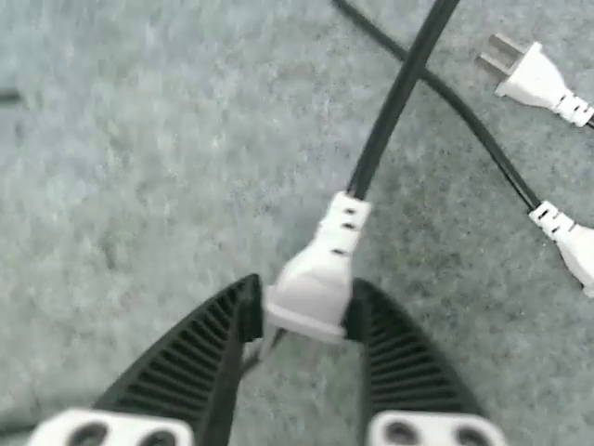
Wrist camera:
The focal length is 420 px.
> Looking at this photo, what's the depth of the point at 390,165? Measure in inches. Format: JSON
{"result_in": 7.0}
> Give me the range from the camera to the point at 103,34. Measure in inches. Format: JSON
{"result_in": 7.7}
> Estimate the camera's range to the point at 403,307. Measure in inches. Format: JSON
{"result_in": 6.5}
> How far back from the lens is the point at 279,220? Measure in inches. Format: JSON
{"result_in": 6.8}
> Work out how far the point at 92,142 is from the camera's viewpoint. Measure in inches. Format: JSON
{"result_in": 7.2}
